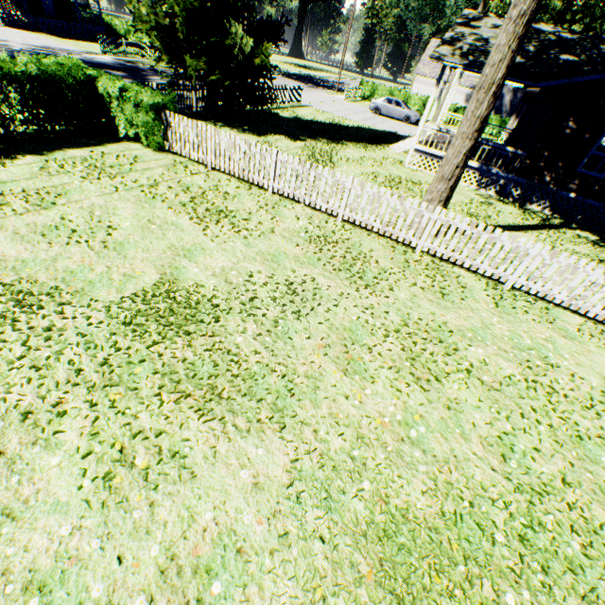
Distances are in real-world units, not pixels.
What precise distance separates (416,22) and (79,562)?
96.1 m

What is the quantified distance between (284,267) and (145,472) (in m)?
4.71

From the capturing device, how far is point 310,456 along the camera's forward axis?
12.7 feet

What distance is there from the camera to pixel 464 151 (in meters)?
8.16

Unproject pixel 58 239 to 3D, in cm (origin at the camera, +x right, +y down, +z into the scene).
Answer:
(-505, -130, 625)

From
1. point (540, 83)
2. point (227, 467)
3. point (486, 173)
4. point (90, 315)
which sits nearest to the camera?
point (227, 467)

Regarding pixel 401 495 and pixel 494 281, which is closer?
pixel 401 495

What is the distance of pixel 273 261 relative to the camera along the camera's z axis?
23.3ft

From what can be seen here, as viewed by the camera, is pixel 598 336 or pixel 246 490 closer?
pixel 246 490

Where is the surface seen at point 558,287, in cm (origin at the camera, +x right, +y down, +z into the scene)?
(639, -37, 756)

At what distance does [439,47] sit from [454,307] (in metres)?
13.5

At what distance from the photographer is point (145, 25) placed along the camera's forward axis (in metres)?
12.9

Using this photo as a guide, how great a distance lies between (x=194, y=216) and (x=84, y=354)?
15.4 feet

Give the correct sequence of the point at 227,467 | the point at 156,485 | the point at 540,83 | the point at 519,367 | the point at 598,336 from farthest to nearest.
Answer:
the point at 540,83 > the point at 598,336 > the point at 519,367 > the point at 227,467 > the point at 156,485

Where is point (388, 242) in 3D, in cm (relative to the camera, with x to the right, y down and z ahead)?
(251, -176, 887)

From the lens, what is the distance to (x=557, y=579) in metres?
3.36

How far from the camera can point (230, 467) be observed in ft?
11.9

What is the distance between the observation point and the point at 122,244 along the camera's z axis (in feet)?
21.4

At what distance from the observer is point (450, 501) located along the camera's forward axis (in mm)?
3805

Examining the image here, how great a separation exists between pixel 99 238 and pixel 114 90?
23.2 ft

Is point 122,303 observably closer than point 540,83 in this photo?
Yes

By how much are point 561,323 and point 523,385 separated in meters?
3.07

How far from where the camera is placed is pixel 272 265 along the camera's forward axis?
275 inches
